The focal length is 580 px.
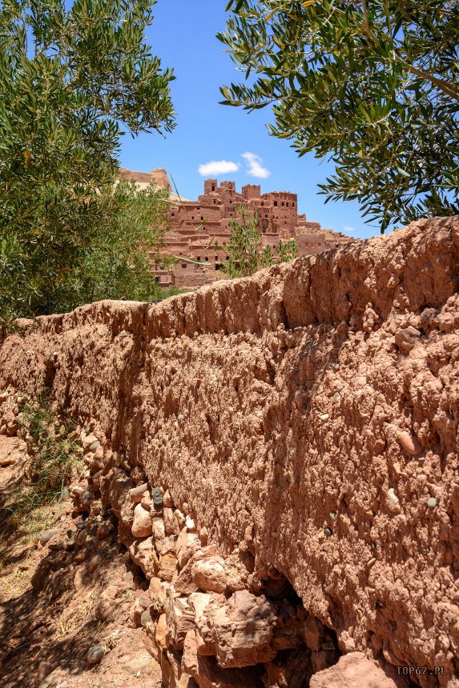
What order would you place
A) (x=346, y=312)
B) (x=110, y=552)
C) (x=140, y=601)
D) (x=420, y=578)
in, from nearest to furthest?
1. (x=420, y=578)
2. (x=346, y=312)
3. (x=140, y=601)
4. (x=110, y=552)

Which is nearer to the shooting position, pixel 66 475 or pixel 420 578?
pixel 420 578

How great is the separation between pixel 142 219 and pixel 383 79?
11583 mm

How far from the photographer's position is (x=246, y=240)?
904 cm

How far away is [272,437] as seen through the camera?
8.84 feet

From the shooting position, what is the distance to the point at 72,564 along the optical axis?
16.8 ft

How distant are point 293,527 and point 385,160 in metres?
1.75

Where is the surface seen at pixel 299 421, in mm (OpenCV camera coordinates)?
(298, 327, 2438)

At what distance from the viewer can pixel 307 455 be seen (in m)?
2.36

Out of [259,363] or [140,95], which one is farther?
[140,95]

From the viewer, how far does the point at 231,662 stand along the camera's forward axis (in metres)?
2.57

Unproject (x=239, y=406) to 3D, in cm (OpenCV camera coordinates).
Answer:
(5, 33, 307)

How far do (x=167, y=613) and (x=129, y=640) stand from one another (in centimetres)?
79

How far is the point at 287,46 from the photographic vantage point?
2.85m

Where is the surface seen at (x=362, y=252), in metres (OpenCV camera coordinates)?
(0.49, -0.34, 2.12)

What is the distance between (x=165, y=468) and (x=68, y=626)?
4.95 feet

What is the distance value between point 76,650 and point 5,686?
59 centimetres

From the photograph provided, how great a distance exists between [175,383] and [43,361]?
13.3 feet

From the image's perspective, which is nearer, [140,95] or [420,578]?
[420,578]

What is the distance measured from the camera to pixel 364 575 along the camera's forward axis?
6.39ft

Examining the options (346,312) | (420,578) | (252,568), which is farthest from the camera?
(252,568)

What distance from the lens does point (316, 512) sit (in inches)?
89.3

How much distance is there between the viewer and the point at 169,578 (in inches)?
151
